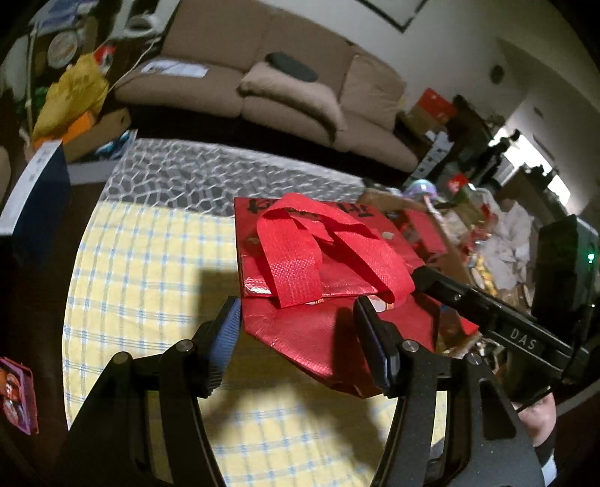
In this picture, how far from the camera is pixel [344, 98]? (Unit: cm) 139.2 cm.
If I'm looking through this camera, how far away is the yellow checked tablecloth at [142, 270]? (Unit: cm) 28.0 cm.
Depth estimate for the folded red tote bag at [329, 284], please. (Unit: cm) 13.5 cm.
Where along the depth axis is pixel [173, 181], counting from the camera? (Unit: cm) 40.3 cm.
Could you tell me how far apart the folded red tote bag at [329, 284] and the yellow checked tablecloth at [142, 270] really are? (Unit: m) 0.285 m.
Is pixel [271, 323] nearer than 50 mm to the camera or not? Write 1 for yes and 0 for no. 0
